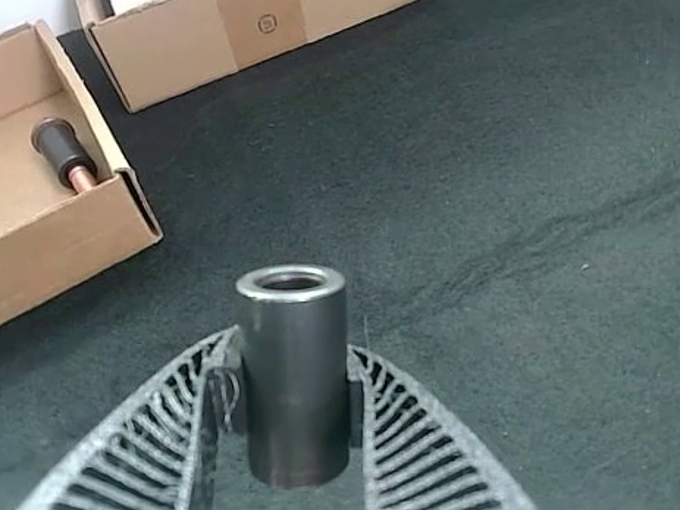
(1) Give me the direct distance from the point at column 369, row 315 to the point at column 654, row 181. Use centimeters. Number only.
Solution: 12
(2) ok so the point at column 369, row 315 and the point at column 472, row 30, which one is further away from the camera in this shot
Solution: point at column 472, row 30
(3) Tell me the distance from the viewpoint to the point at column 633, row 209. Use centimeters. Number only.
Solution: 26
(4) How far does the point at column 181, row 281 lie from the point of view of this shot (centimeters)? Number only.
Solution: 28
